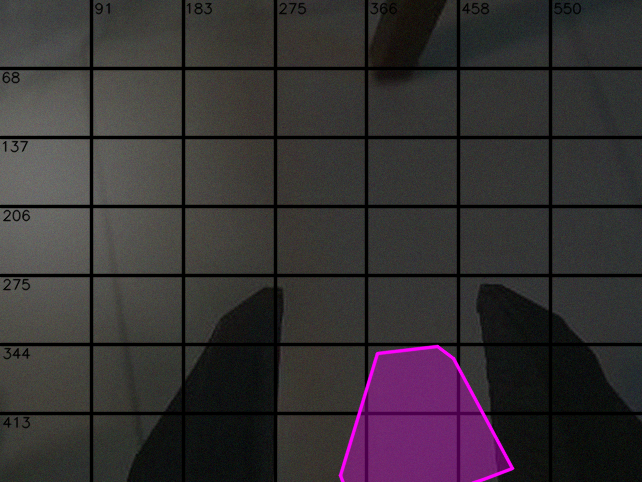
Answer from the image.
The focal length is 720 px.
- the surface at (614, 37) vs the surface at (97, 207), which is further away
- the surface at (614, 37)
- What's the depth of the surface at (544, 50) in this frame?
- 33.5 in
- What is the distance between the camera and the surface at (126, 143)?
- 29.4 in
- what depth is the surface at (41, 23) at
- 28.2 in
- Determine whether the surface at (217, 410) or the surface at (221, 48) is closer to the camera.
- the surface at (217, 410)
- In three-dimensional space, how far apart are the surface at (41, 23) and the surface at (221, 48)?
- 7.4 in
